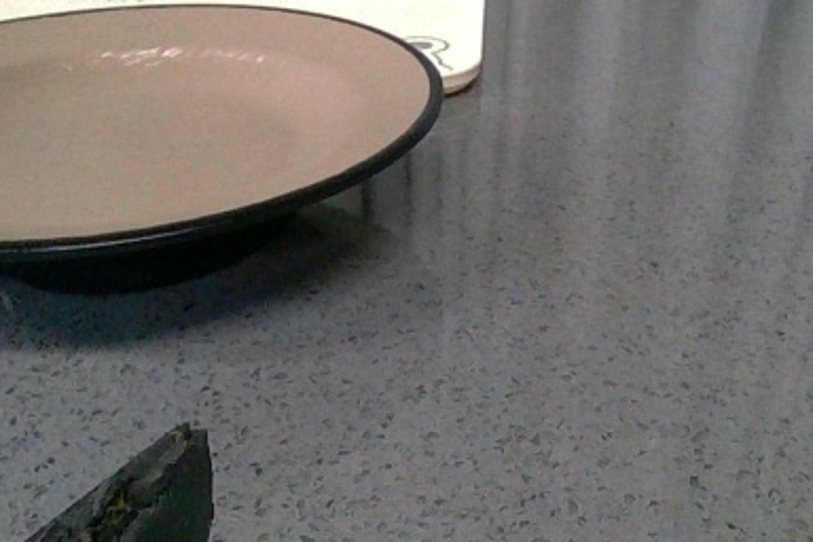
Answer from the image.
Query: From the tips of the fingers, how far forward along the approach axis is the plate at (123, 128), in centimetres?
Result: 24.5 centimeters
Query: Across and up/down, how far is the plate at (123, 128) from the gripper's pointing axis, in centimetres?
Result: 14.7 centimeters left and 5.2 centimeters down
